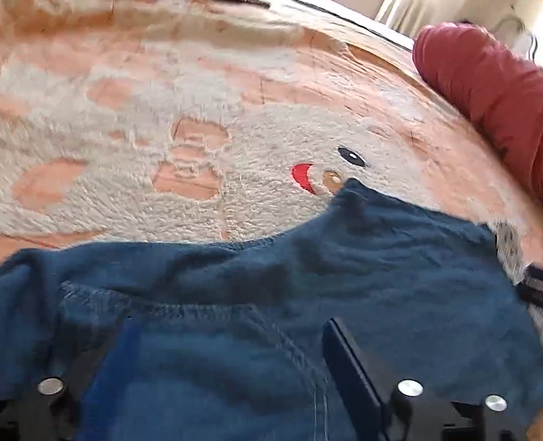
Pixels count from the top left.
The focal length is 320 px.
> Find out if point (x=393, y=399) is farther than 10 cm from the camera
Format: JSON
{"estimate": false}
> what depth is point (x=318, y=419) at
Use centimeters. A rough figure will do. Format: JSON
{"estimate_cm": 13}
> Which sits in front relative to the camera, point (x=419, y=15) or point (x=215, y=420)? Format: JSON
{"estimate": "point (x=215, y=420)"}
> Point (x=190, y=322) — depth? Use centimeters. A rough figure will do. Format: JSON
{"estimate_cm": 13}
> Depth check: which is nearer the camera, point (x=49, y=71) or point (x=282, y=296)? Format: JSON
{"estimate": "point (x=282, y=296)"}
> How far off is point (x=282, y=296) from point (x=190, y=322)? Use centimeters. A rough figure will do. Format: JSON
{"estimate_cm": 5}
